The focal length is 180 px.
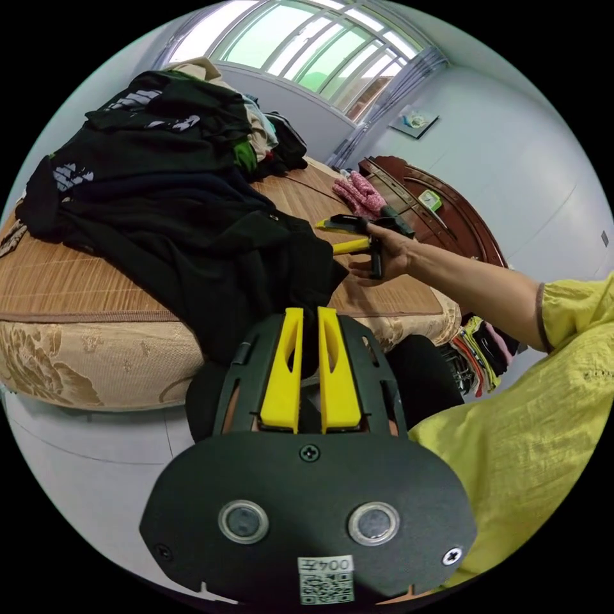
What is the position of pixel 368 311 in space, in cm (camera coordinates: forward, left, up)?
(43.2, -14.9, 0.2)

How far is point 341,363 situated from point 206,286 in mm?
215

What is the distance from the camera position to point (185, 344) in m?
0.198

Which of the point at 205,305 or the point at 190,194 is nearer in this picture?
the point at 205,305

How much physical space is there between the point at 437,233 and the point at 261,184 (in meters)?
1.292

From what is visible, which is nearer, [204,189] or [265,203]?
[204,189]

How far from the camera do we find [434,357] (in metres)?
0.436

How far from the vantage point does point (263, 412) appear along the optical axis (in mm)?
62

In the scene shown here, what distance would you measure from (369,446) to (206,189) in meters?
0.451

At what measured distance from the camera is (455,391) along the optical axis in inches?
13.99

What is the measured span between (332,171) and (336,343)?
1.876 metres

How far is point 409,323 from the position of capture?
21.38 inches

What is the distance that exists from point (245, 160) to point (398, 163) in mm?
1983

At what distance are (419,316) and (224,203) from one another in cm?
73.2

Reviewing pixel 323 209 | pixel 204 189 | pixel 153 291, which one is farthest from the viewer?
pixel 323 209

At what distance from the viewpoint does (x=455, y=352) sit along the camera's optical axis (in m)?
0.822

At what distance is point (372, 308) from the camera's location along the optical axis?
45.1 cm

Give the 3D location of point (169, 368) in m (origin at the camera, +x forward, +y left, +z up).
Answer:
(0.189, 0.184, -0.073)

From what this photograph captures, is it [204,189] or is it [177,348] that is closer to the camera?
[177,348]

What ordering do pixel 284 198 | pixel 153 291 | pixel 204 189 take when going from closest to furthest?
pixel 153 291
pixel 204 189
pixel 284 198

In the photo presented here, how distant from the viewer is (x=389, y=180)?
4.599 feet

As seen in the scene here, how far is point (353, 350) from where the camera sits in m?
0.089

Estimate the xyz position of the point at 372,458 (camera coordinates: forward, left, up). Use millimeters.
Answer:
(43, -20, -46)
